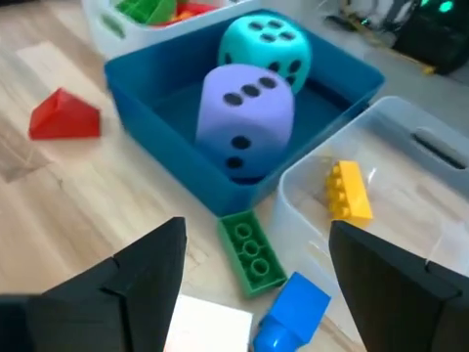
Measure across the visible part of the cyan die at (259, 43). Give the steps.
Real size ≈ 10.1 cm
Opposite edges: (226, 31), (311, 63)
Size in pixels = √((311 − 226)² + (63 − 31)²) = 91 px
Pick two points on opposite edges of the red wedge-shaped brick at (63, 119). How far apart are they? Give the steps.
Real size ≈ 4.8 cm
Opposite edges: (63, 88), (63, 139)
Size in pixels = 139 − 88 = 51 px
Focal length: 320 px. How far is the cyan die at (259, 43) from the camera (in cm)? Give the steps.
Distance = focal length × real size / size in pixels = 320 × 10.1 / 91 = 35.5 cm
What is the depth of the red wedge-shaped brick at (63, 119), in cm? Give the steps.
Distance = focal length × real size / size in pixels = 320 × 4.8 / 51 = 30.1 cm
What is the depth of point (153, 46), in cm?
31.8
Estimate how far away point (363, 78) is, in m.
0.375
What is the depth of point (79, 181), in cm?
28.7
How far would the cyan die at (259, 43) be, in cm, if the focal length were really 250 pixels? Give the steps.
Distance = focal length × real size / size in pixels = 250 × 10.1 / 91 = 27.7 cm
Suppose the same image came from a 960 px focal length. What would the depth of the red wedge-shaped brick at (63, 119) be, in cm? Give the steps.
Distance = focal length × real size / size in pixels = 960 × 4.8 / 51 = 90.4 cm
